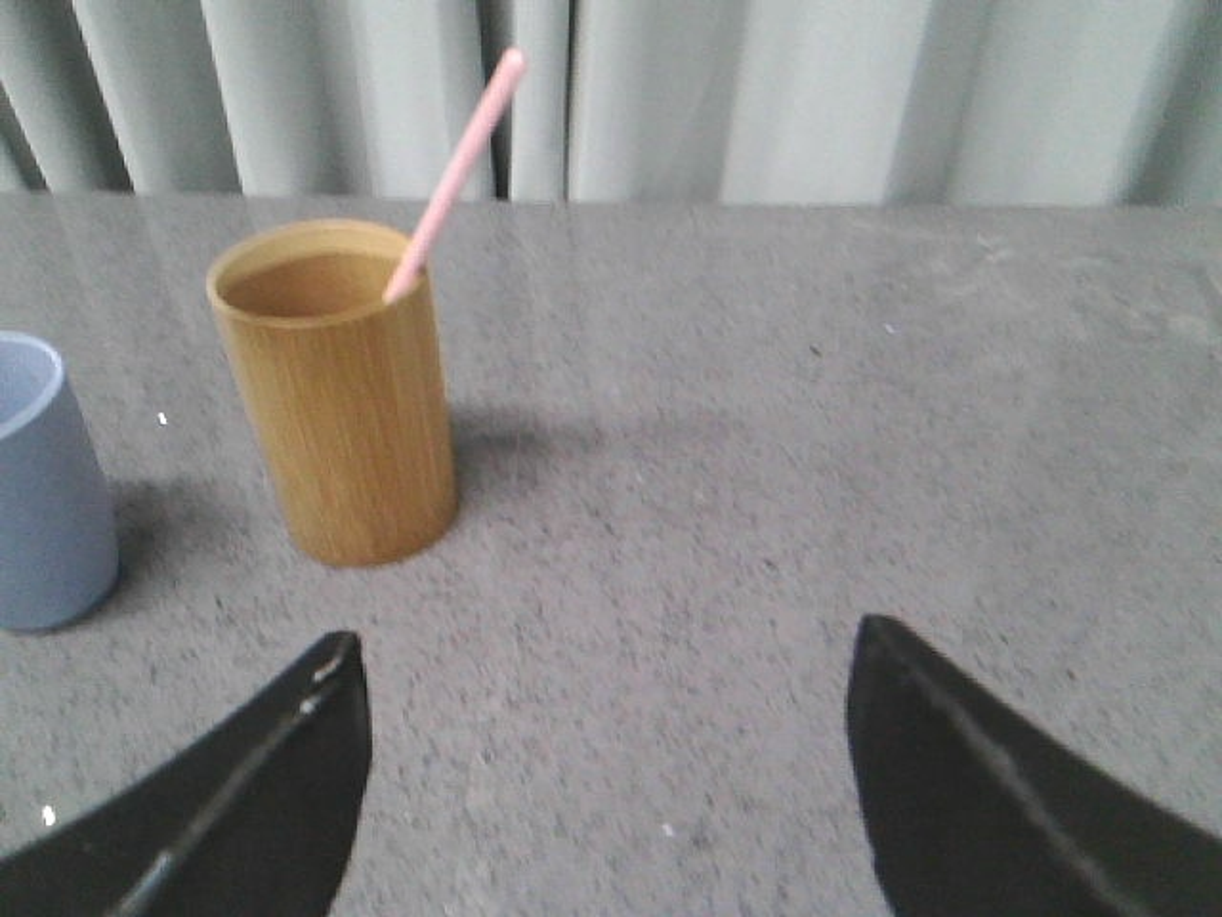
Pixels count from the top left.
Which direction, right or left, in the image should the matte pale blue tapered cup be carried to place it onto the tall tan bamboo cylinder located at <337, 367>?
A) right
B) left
A) right

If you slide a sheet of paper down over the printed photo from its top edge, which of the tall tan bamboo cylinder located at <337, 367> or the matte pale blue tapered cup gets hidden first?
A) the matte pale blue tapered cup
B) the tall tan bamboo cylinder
B) the tall tan bamboo cylinder

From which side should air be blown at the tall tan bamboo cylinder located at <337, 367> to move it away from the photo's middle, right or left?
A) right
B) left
A) right

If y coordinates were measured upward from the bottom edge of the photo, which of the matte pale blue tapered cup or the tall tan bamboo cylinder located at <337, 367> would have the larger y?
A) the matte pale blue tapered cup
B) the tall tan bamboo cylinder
B) the tall tan bamboo cylinder

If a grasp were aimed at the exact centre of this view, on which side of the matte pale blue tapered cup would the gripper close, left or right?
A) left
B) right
B) right

